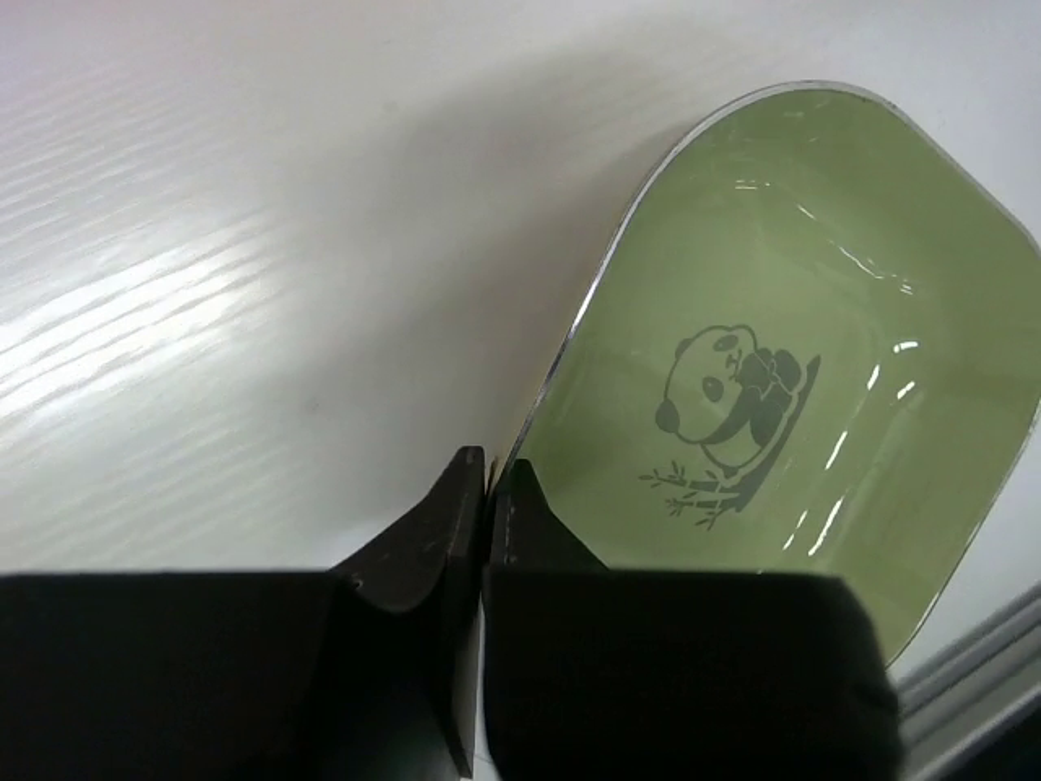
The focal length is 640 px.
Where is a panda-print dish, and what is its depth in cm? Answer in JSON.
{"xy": [792, 386], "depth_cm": 18.4}
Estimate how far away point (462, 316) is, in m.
0.159
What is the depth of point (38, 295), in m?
0.132
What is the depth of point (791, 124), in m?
0.162
